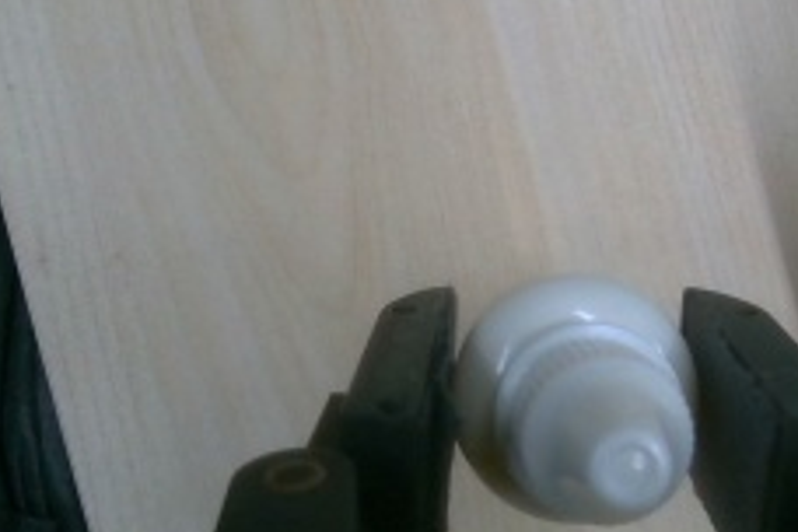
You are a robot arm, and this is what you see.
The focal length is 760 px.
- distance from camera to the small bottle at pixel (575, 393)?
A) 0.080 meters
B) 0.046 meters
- A) 0.080 meters
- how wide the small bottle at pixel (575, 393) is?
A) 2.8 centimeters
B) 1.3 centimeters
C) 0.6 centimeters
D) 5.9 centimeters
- A) 2.8 centimeters
